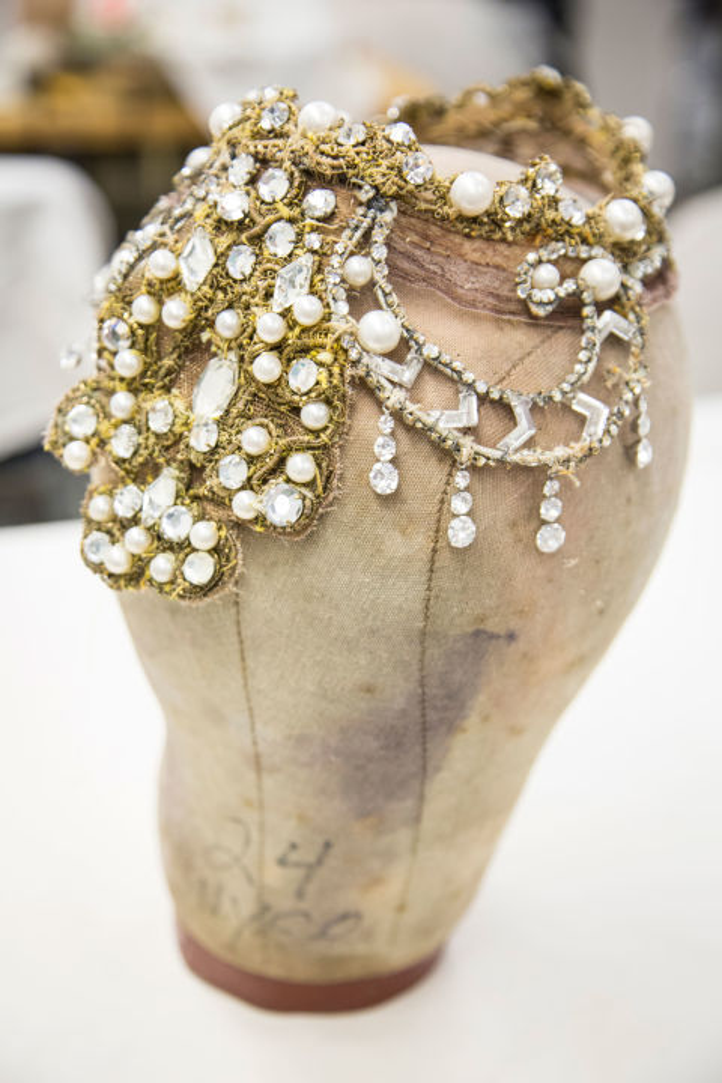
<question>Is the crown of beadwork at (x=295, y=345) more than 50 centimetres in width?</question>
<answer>no</answer>
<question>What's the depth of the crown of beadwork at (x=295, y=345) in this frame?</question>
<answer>Depth: 53.9 centimetres.</answer>
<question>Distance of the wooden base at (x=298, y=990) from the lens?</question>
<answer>I'd say 68.8 centimetres.</answer>
